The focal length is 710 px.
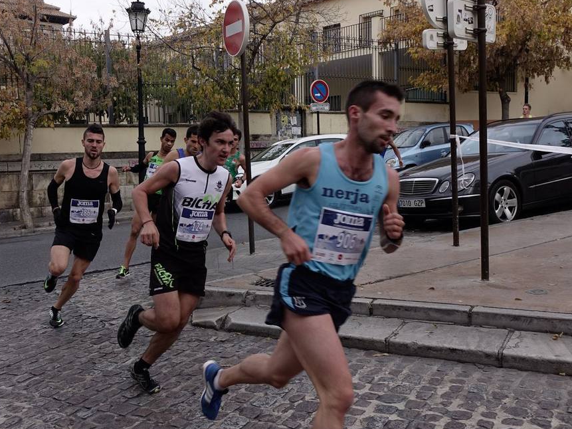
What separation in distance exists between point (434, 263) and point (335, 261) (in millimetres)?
4899

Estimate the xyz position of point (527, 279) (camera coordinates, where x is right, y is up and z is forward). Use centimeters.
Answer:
(226, -61, 667)

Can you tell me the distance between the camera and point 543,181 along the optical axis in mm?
10887

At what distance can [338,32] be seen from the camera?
25774 millimetres

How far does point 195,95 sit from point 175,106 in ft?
2.37

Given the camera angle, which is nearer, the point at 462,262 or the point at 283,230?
the point at 283,230

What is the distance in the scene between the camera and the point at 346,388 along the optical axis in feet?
9.29

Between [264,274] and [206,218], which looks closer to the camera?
[206,218]

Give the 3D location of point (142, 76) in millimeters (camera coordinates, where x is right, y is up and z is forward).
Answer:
(-3705, 3575, 18238)

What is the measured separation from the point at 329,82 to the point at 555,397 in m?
21.2

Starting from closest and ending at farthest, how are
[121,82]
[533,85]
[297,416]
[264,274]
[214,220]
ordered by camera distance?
[297,416] → [214,220] → [264,274] → [121,82] → [533,85]

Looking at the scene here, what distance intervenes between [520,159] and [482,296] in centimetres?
522

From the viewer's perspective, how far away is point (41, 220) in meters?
16.3

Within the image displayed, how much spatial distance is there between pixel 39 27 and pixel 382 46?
14.3 meters

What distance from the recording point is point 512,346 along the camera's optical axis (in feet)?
16.3

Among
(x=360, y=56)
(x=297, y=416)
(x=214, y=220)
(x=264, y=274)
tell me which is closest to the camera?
(x=297, y=416)

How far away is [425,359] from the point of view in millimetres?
5098

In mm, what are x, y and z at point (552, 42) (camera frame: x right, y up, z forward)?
(9727, 6272, 25964)

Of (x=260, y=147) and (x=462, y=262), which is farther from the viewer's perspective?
(x=260, y=147)

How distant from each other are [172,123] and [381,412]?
16071 mm

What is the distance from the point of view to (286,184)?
297 cm

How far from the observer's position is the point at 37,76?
15.4 m

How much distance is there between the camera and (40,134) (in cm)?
1718
